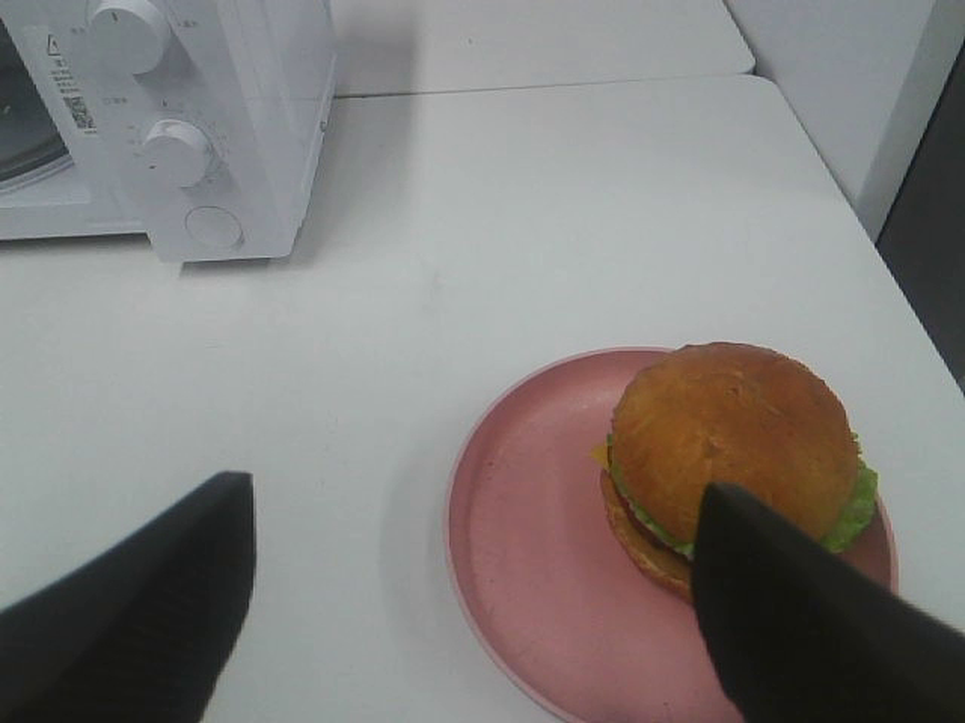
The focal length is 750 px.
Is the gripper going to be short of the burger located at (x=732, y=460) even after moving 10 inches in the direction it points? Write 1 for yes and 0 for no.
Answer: 0
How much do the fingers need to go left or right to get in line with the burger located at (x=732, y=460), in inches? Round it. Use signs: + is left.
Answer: -4
